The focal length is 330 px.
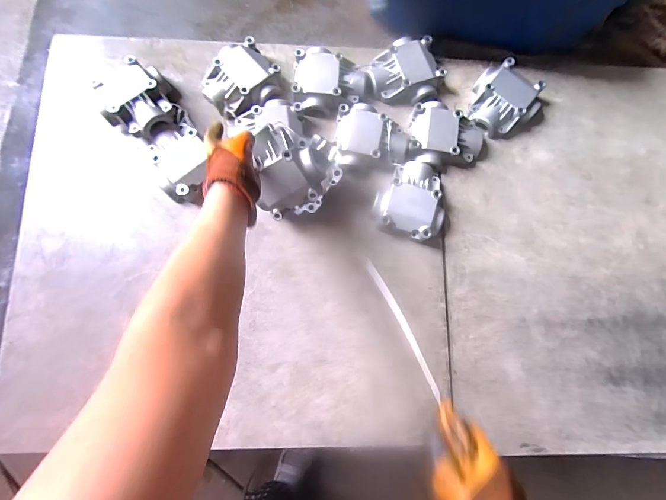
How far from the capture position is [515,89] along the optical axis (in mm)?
675

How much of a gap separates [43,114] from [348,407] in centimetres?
81.9

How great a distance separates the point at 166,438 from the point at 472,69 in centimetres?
84.1

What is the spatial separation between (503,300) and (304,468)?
0.73 m

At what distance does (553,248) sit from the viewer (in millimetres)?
659

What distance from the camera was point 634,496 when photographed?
1.03 metres

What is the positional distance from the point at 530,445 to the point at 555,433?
57mm

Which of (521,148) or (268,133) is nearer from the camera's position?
(268,133)

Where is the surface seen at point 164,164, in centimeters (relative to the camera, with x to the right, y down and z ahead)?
(-31.7, -16.0, 62.2)

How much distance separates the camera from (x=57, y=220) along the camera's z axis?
0.64 m

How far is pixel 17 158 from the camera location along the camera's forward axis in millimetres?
665

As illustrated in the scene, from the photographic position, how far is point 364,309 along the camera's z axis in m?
0.64

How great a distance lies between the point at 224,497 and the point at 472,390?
0.78 metres

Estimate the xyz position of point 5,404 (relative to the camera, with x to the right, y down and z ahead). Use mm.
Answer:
(-557, 263, 562)

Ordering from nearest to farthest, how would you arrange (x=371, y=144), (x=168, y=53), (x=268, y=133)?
(x=268, y=133)
(x=371, y=144)
(x=168, y=53)

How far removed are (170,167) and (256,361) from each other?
393mm

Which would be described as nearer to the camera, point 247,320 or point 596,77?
point 247,320

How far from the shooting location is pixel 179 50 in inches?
27.94

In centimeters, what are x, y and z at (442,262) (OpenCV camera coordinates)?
(21.4, 2.4, 64.3)

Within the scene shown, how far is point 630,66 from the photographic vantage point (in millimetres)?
765

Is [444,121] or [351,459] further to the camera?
[351,459]

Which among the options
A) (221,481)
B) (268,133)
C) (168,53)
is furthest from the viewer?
(221,481)

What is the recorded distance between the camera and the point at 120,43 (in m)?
0.68
